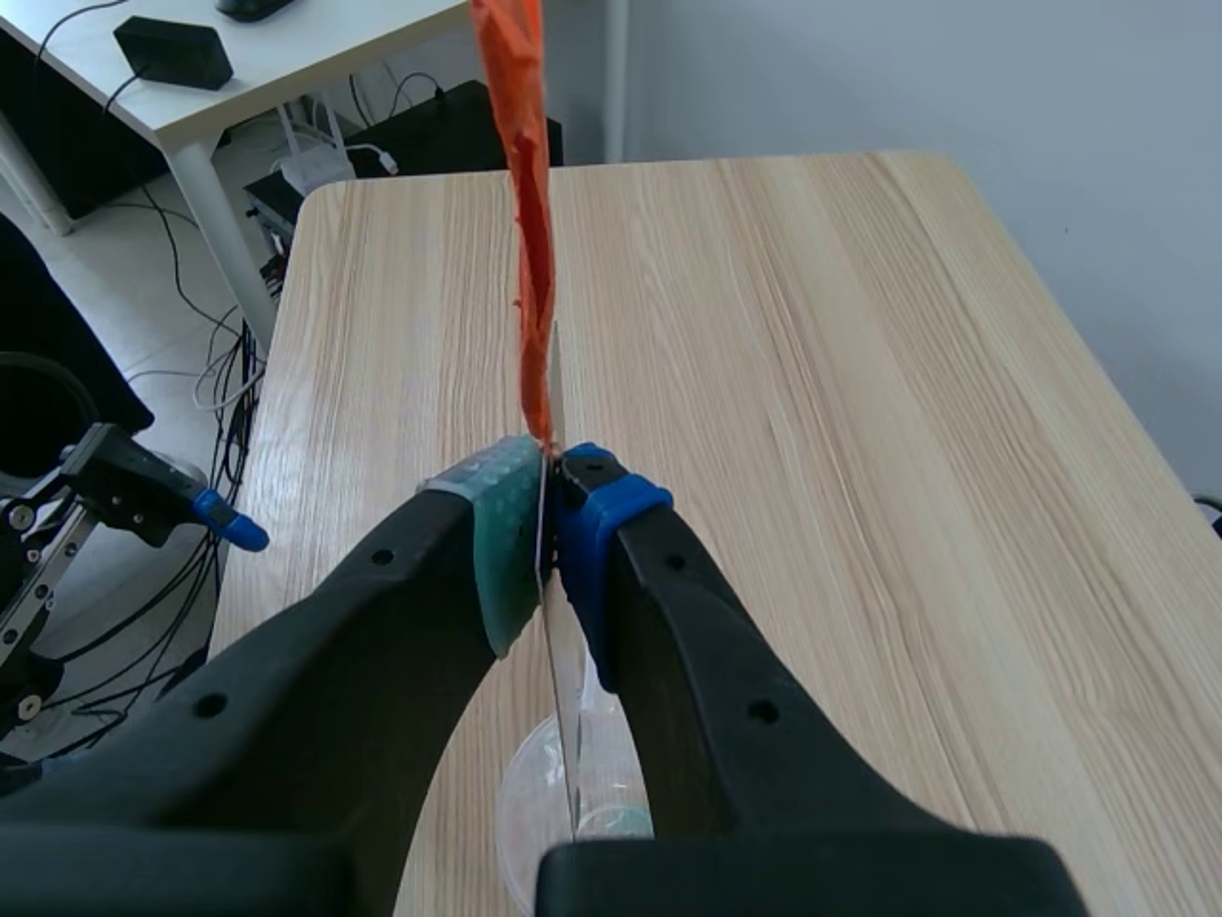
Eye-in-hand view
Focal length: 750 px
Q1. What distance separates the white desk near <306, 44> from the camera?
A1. about 78.8 centimetres

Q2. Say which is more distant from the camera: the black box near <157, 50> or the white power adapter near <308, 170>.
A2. the white power adapter

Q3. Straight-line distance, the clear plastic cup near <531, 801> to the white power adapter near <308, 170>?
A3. about 97.7 centimetres

